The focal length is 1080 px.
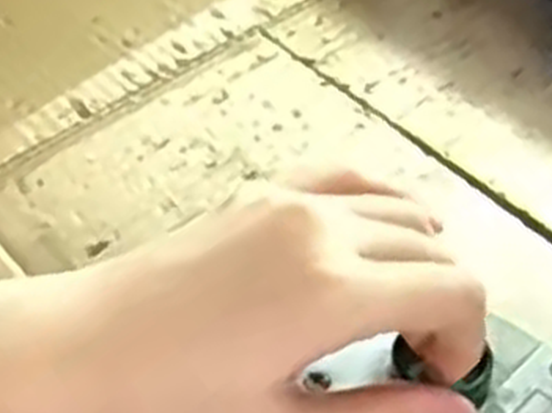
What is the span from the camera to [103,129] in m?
0.465

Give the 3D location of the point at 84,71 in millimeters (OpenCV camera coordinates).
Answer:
(-88, -62, 488)

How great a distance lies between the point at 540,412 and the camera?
31.6 centimetres

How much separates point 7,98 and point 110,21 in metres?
0.068

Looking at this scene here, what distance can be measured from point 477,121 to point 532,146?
0.026m

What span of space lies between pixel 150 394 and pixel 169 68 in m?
0.248

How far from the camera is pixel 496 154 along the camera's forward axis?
1.512ft

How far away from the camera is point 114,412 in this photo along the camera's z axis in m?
0.272

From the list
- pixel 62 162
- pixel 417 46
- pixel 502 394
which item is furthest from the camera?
pixel 417 46

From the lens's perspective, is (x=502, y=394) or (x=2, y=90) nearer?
(x=502, y=394)

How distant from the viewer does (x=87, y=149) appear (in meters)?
0.457

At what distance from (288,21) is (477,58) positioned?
0.296ft

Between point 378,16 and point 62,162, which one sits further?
point 378,16

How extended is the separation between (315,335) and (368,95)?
24.0 centimetres

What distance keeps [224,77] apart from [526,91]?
136 mm

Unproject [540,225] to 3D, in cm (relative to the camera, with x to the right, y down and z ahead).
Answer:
(10.4, 0.7, 43.7)

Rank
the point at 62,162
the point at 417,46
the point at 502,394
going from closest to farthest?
1. the point at 502,394
2. the point at 62,162
3. the point at 417,46

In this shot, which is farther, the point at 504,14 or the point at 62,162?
the point at 504,14

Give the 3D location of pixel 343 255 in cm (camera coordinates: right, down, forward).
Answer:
(1.6, 1.2, 26.5)

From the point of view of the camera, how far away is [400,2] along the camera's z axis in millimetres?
533

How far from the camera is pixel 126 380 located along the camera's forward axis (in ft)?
0.883

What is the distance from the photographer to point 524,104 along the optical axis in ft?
1.585

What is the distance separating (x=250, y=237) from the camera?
266 millimetres
